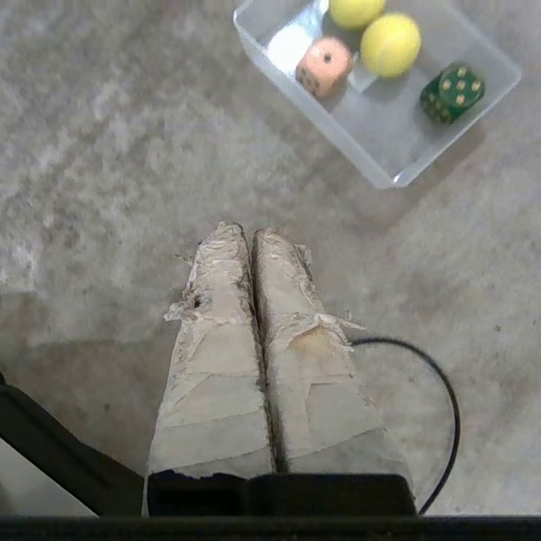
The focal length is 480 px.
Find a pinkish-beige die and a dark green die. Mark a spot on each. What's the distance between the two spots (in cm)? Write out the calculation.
Pinkish-beige die: pixel (322, 66), depth ≈ 54.8 cm
Dark green die: pixel (452, 92), depth ≈ 53.4 cm
Offset across the image ≈ 14.6 cm
Depth offset = 54.8 - 53.4 = 1.4 cm
Distance = √(offset across the image² + depth offset²) = √(14.6² + 1.4²) = 14.7 cm
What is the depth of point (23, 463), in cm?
36.0
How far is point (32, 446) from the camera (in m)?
0.38
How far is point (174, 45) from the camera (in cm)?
61.7
